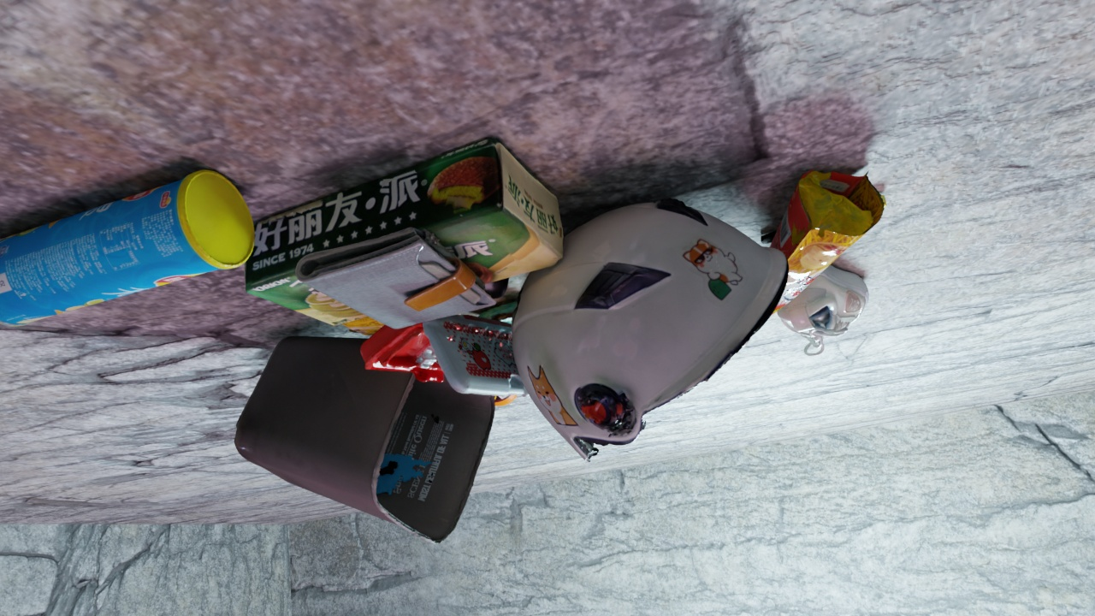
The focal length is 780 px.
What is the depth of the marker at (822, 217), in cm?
77.4
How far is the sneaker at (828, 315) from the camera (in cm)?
95.7
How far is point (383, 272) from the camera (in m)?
0.580
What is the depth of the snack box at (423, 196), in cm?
64.0
